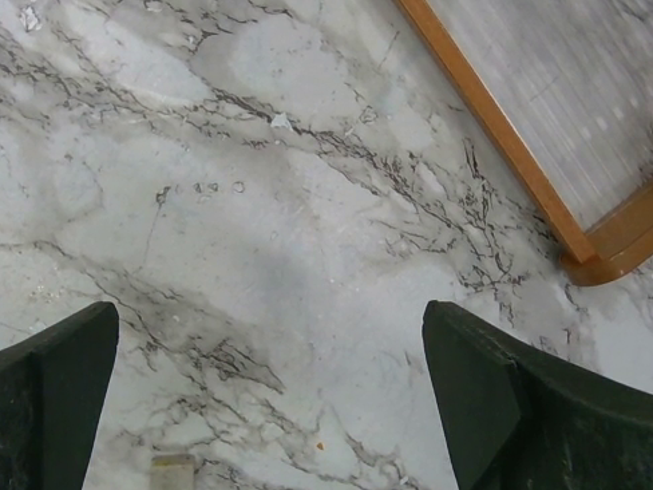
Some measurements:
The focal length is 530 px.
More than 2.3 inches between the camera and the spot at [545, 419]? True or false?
true
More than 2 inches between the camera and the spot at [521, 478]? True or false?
true
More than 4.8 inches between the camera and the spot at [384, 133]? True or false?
true
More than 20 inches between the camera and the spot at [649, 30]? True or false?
false
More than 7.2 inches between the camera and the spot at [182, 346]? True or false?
true
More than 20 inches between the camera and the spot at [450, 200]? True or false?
false
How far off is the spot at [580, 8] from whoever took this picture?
10.9 inches
